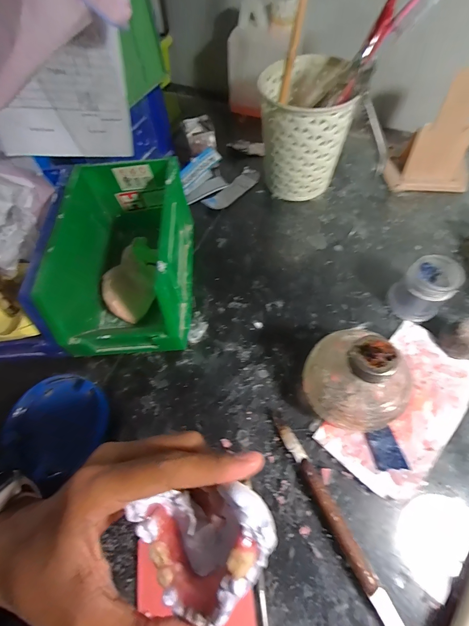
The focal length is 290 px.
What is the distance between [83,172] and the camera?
0.890ft

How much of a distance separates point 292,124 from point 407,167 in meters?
0.171

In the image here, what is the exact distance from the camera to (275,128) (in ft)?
0.958

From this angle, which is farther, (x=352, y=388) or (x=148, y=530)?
(x=352, y=388)

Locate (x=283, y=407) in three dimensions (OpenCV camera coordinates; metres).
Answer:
(0.042, 0.081, 0.247)

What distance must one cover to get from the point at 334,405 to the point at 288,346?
7.6 centimetres

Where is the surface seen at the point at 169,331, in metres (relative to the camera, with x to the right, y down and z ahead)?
(-0.053, 0.015, 0.236)

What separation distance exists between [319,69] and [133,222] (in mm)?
265

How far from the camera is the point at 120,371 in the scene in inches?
10.70

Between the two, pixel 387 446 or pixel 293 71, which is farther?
pixel 293 71

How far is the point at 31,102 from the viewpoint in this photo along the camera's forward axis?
9.01 inches

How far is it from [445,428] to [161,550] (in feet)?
0.732

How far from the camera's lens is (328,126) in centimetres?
27.6

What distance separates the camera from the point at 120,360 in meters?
0.278

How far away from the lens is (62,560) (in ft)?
0.424

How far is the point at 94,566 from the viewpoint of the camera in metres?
0.130

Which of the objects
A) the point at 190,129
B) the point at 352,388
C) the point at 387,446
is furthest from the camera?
the point at 190,129

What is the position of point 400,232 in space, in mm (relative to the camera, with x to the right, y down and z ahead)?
(190, -92, 329)

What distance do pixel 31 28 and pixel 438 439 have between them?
1.266ft

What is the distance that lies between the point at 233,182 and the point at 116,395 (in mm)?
291

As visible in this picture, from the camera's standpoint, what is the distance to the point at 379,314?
283mm

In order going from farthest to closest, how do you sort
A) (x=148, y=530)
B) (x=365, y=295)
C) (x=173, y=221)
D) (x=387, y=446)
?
1. (x=365, y=295)
2. (x=173, y=221)
3. (x=387, y=446)
4. (x=148, y=530)

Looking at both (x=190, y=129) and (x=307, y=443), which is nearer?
(x=307, y=443)
